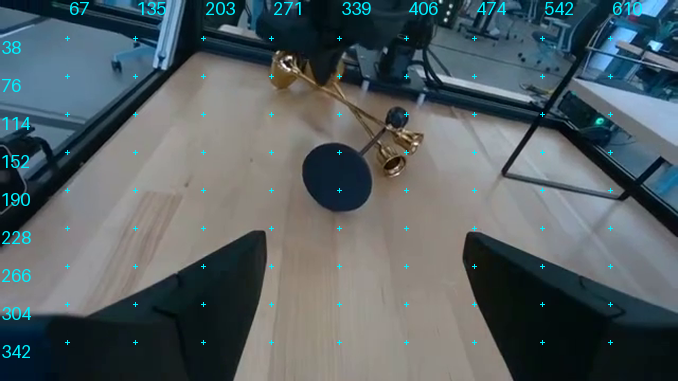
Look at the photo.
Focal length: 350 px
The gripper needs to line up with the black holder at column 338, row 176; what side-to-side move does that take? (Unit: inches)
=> left: 0.4
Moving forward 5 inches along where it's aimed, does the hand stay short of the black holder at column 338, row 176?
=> Yes
